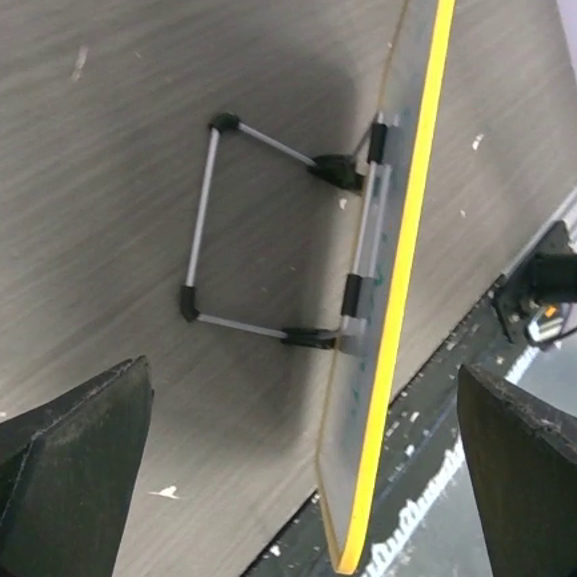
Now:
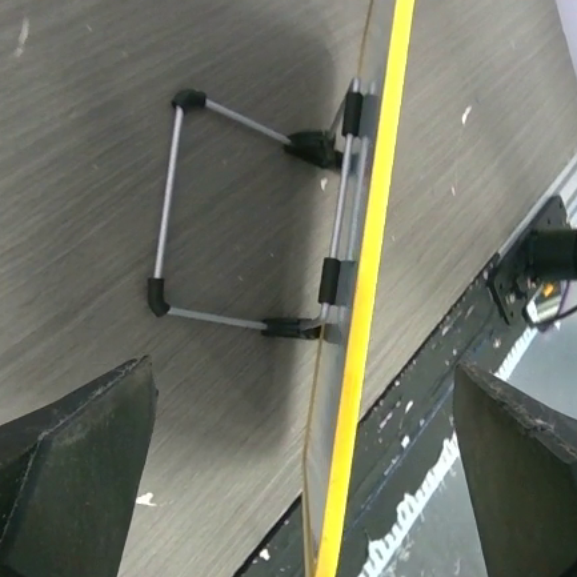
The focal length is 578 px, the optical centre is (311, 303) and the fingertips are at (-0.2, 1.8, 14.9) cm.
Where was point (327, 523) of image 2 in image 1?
[357, 503]
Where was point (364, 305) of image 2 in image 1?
[395, 316]
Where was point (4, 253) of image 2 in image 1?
[55, 259]
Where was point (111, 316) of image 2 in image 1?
[146, 320]
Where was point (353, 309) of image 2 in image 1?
[385, 319]
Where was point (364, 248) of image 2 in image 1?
[397, 266]
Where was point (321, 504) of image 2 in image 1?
[348, 495]
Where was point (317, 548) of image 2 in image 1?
[345, 529]
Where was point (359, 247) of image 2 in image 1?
[388, 265]
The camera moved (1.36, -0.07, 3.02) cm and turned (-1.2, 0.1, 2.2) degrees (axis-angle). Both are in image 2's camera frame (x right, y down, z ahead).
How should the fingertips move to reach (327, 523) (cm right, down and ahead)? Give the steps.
Match in image 1: (357, 503)
Lens distortion: small
Corrected for the turn = (357, 503) rotated by (1.2, -0.1, -2.2) degrees = (363, 488)
Shift in x = 363 - 327 = 36 px
Pixels from centre = 363 - 311 = 52 px
Depth = (focal length * move right - pixels from centre * move ahead) / shift = (578 * 1.36 - 52 * 3.02) / 36 = (786.08 - 157.04) / 36 = 629.04 / 36 = 17.5 cm
Right of the camera = (x - centre x) * depth / focal length = (327 - 311) * 17.5 / 578 = 0.5 cm
Down from the camera = (y - centre y) * depth / focal length = (523 - 303) * 17.5 / 578 = 6.7 cm
Offset = (right, down, depth) - fingertips = (0.5, 6.7, 17.5) - (-0.2, 1.8, 14.9) = (0.7, 4.9, 2.6) cm
Would the fingertips close on that exact spot? no
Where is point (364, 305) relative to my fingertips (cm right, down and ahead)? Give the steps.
Match in image 1: (395, 316)
Lens distortion: small
Corrected for the turn = (395, 316) rotated by (1.2, -0.1, -2.2) degrees = (394, 301)
Shift in x = 394 - 364 = 30 px
Pixels from centre = 394 - 311 = 83 px
Depth = (focal length * move right - pixels from centre * move ahead) / shift = (578 * 1.36 - 83 * 3.02) / 30 = (786.08 - 250.66) / 30 = 535.42 / 30 = 17.8 cm
Right of the camera = (x - centre x) * depth / focal length = (364 - 311) * 17.8 / 578 = 1.6 cm
Down from the camera = (y - centre y) * depth / focal length = (305 - 303) * 17.8 / 578 = 0.1 cm
Offset = (right, down, depth) - fingertips = (1.6, 0.1, 17.8) - (-0.2, 1.8, 14.9) = (1.8, -1.7, 2.9) cm
Would the fingertips close on that exact spot? no
